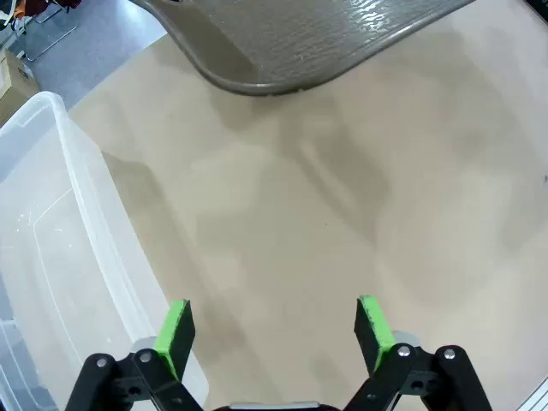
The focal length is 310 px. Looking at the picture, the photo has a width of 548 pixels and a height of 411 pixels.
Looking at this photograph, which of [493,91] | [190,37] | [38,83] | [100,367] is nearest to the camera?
[100,367]

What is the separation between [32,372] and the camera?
10.39 inches

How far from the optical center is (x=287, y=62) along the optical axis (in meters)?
0.294

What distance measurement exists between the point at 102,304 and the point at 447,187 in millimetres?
353

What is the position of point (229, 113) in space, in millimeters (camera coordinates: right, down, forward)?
(-44, -93, 290)

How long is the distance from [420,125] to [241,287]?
0.224 m

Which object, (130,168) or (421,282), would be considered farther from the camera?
(130,168)

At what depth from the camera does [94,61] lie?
145.7 centimetres

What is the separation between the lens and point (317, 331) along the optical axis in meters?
0.245

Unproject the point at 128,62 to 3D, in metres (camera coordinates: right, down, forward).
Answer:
(-0.182, -0.182, 0.324)

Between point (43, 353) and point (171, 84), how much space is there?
0.355 meters

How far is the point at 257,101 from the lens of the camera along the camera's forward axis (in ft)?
0.948

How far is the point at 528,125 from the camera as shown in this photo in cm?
25.2

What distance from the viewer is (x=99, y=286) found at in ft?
0.892

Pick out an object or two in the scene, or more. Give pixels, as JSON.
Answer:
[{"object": "clear tub", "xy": [50, 214]}]

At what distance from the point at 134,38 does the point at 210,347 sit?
5.853 ft

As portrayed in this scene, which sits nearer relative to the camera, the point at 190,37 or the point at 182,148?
the point at 182,148

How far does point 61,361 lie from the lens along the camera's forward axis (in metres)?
0.263
